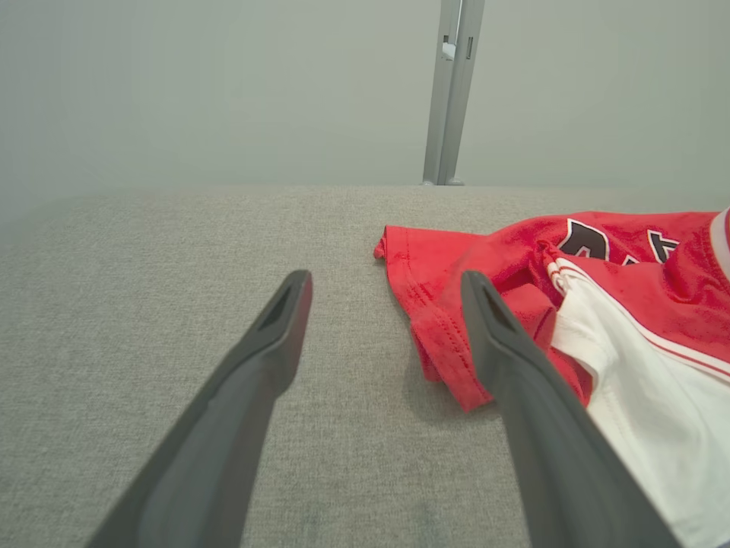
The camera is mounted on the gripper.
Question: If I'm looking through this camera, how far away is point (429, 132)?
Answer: 71.0cm

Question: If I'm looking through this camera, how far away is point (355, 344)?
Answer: 22.8cm

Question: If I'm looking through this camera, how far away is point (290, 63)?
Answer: 62.2cm

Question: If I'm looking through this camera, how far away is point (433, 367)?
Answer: 18.4cm

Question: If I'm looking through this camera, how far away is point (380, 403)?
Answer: 19.8cm

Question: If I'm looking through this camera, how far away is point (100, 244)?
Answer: 31.3cm

